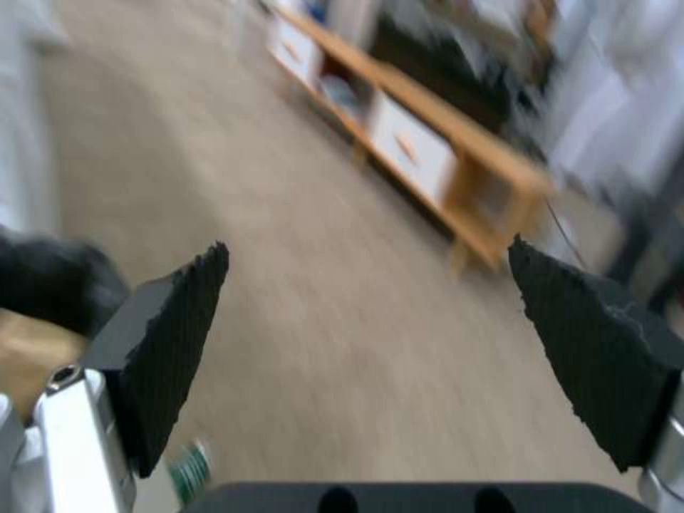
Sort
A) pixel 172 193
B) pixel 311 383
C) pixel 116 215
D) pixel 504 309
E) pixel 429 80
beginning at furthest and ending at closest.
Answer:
pixel 429 80
pixel 504 309
pixel 172 193
pixel 116 215
pixel 311 383

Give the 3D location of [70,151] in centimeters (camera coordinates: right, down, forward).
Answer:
(-95.6, -27.6, 121.7)

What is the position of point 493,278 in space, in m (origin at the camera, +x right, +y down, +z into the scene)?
(0.715, 0.082, 1.637)

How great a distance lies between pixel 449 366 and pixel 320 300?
450 mm

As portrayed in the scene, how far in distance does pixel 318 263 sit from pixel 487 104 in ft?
3.401

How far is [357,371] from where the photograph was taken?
97.8cm

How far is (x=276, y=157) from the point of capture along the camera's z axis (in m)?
1.754

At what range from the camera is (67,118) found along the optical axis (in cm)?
135.4

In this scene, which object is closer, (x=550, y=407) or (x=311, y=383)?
(x=311, y=383)

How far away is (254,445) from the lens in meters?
0.738

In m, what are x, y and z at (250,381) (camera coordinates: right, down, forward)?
(-0.220, 0.227, 0.837)

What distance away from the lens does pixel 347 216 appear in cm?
158.6

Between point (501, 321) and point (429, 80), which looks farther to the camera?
point (429, 80)

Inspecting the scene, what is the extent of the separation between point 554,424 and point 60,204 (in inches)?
63.23

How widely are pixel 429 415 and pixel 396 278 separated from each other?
1.596 ft

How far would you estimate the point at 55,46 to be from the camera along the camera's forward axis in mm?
1767

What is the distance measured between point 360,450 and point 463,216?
1.009 meters

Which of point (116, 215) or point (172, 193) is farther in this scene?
point (172, 193)

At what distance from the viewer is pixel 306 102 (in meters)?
2.583

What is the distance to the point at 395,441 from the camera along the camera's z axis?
86.6 centimetres

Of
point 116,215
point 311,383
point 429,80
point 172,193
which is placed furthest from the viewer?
point 429,80

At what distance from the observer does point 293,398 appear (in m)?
0.847

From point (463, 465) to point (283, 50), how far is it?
83.05 inches
